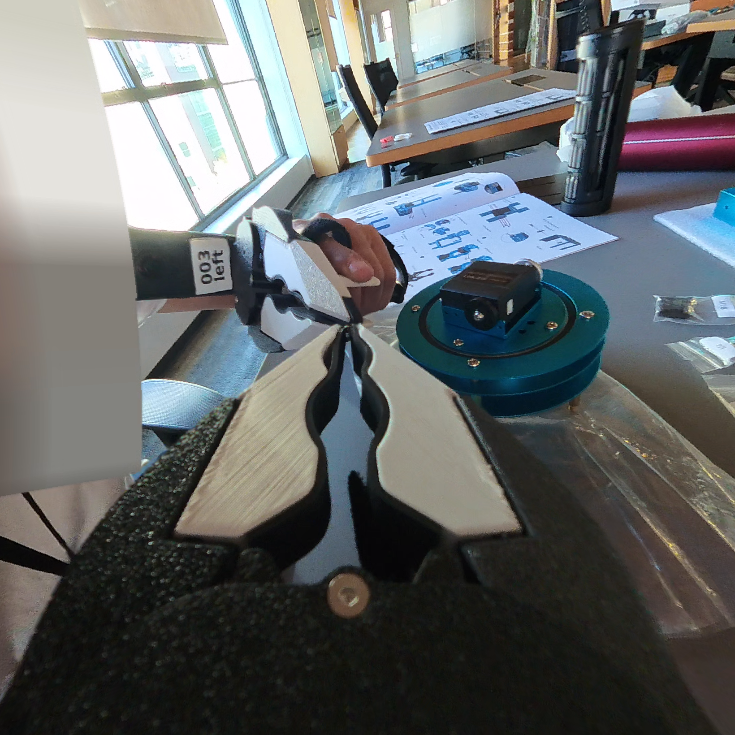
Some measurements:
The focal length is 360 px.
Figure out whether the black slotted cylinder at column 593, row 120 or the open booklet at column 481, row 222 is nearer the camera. the black slotted cylinder
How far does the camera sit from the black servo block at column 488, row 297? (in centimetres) about 19.6 centimeters
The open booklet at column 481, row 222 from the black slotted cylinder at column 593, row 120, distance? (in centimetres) about 15.7 centimeters
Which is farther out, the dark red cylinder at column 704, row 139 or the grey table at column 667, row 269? the dark red cylinder
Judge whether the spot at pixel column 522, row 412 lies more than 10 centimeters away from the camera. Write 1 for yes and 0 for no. 1
